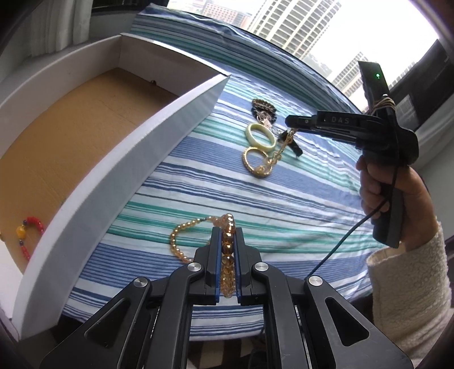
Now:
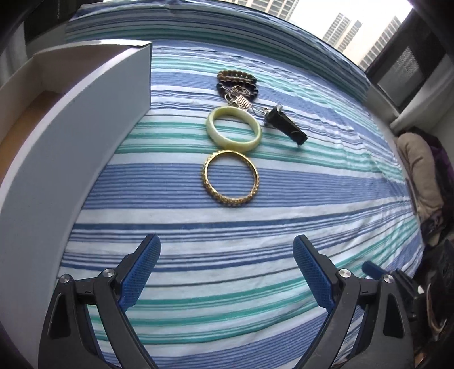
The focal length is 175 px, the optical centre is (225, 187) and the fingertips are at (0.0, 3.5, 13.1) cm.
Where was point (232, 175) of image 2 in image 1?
[257, 162]
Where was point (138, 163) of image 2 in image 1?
[207, 141]
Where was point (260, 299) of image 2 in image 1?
[268, 232]
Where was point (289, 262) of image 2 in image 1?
[285, 216]
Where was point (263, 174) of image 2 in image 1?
[274, 166]
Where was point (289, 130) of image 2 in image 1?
[292, 146]
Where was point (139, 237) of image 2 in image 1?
[206, 178]
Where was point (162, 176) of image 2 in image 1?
[220, 151]
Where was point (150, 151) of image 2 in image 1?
[213, 136]
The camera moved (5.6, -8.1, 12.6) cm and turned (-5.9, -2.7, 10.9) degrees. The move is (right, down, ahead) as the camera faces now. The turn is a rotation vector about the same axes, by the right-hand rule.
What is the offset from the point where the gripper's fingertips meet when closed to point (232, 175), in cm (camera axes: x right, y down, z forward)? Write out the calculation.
In image 1: (257, 162)
Lens distortion: small
Without the rotation = (257, 162) rotated by (5.9, 2.7, -10.9) degrees = (259, 136)
Parallax in y = 136 − 175 = -39 px
Pixels from centre = 136 − 187 = -51 px
Depth = (focal length × move down − pixels from centre × move ahead) / parallax = (175 × (-8.1) − (-51) × 12.6) / (-39) = (-1417.5 − (-642.6)) / (-39) = -774.9 / (-39) = 19.9 cm
Right of the camera = (x − centre x) × depth / focal length = (232 − 225) × 19.9 / 175 = 0.8 cm
Down from the camera = (y − centre y) × depth / focal length = (175 − 187) × 19.9 / 175 = -1.4 cm
Offset = (right, down, depth) − fingertips = (0.8, -1.4, 19.9) − (0.0, 3.5, 13.1) = (0.8, -4.9, 6.8) cm
Between the fingers? no
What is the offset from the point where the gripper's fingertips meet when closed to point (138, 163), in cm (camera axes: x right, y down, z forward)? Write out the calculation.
In image 1: (207, 141)
Lens distortion: too large to triangulate
Depth ≈ 16.8 cm
Right of the camera ≈ -9.2 cm
Down from the camera ≈ -2.5 cm
Offset = (right, down, depth) − fingertips = (-9.2, -2.5, 16.8) − (0.0, 3.5, 13.1) = (-9.2, -6.0, 3.7) cm
Between the fingers? no
